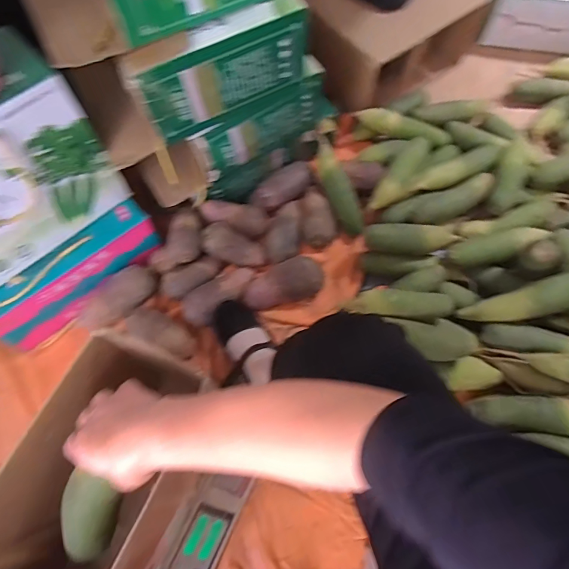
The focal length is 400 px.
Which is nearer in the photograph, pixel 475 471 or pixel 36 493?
pixel 475 471

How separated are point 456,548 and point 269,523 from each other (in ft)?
1.810

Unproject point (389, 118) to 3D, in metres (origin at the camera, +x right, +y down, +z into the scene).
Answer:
(0.243, -0.383, 0.912)

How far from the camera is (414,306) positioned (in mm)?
722

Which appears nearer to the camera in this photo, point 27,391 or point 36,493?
point 36,493

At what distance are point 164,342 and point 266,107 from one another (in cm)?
46.4

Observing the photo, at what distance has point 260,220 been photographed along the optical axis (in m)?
0.829

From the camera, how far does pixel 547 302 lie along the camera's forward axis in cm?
68.2

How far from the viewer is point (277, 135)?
771 millimetres

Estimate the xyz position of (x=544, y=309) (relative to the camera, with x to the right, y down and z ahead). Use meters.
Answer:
(0.453, 0.044, 0.688)

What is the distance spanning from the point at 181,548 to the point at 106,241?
1.766 feet

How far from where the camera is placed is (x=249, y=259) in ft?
2.696

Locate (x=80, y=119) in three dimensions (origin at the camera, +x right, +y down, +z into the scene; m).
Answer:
(-0.309, -0.251, 0.601)

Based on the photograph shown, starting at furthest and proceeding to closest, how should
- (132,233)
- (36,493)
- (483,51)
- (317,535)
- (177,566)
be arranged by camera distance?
(483,51)
(132,233)
(317,535)
(177,566)
(36,493)

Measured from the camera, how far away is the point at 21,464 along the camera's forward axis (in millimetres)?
394

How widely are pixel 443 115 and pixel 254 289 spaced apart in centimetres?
69.6

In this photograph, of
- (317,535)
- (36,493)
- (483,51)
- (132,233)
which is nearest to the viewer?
(36,493)

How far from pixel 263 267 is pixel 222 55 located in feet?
1.308

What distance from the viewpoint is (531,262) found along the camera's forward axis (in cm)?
68.1

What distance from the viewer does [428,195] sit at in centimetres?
83.6

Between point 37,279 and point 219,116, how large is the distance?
43.6cm

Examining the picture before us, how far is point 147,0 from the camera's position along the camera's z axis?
1.614 feet
